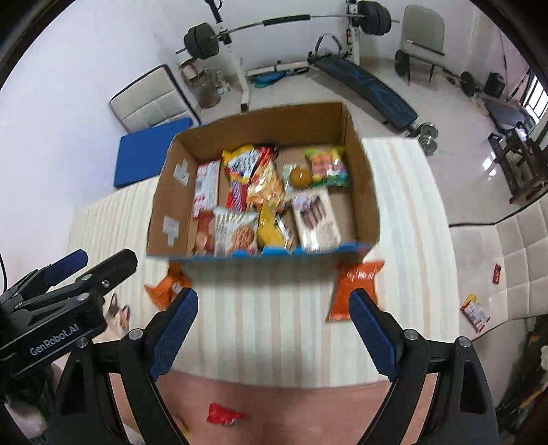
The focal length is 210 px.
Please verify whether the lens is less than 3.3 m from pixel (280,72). yes
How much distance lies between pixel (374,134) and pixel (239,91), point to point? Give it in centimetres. 118.4 cm or so.
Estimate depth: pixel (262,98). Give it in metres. Approximately 1.440 m.
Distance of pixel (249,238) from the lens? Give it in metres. About 0.329 m from the camera.
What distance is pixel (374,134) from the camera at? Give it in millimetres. It's roughly 1150 mm from the lens.
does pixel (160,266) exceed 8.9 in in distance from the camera yes
